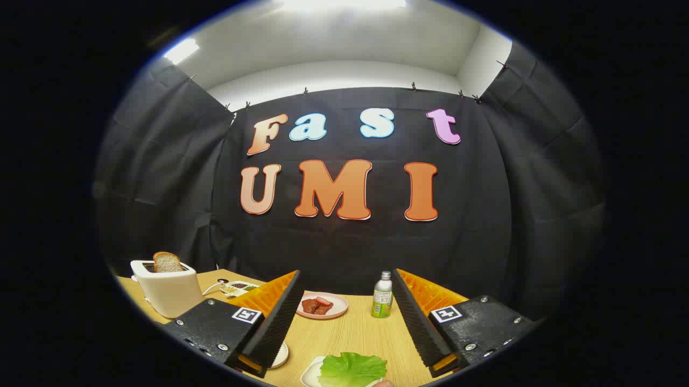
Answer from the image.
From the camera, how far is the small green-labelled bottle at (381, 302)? Somewhere near 43.4 cm.
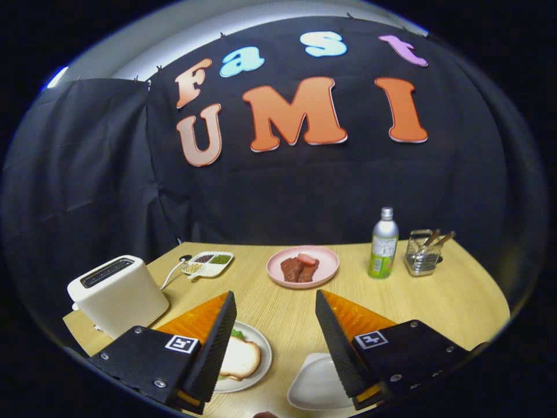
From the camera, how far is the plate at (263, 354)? Somewhere near 22.2 cm.
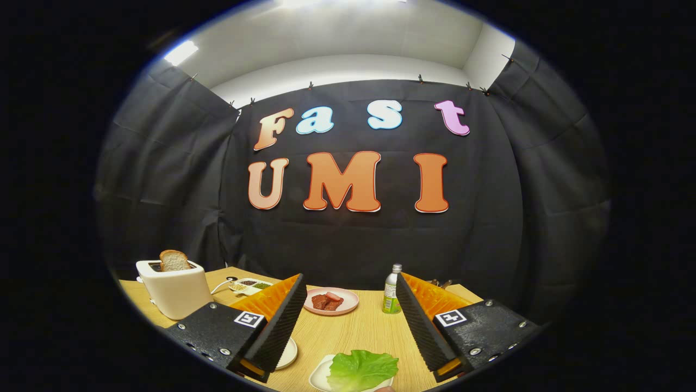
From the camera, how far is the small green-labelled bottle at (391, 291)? Somewhere near 44.4 cm.
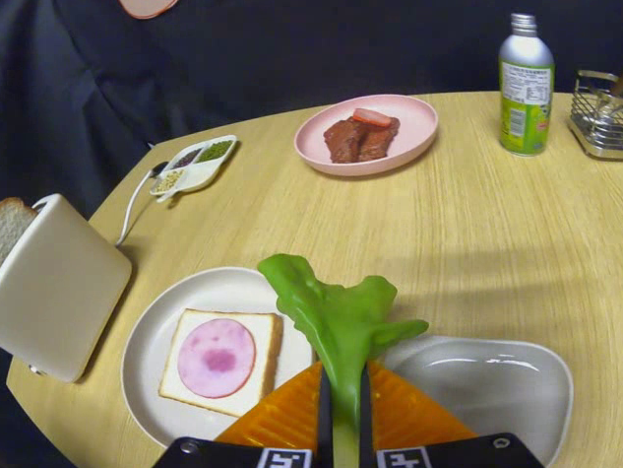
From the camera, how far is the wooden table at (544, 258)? Somewhere near 22.8 cm.
